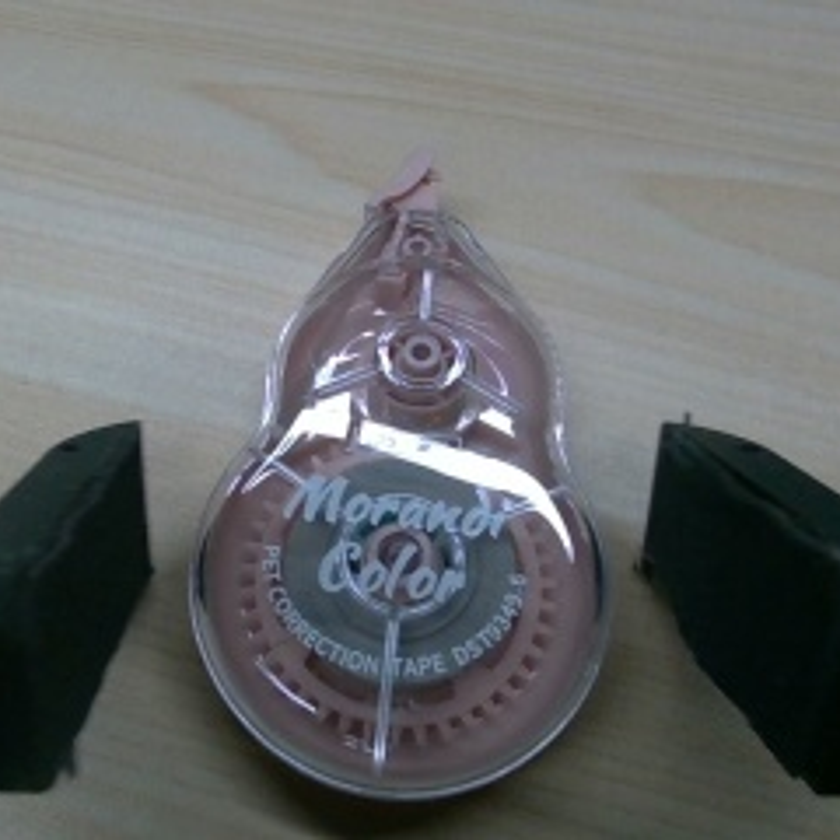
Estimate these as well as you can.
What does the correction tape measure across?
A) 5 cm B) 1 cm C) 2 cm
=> A) 5 cm
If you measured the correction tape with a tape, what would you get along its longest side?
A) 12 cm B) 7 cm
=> B) 7 cm
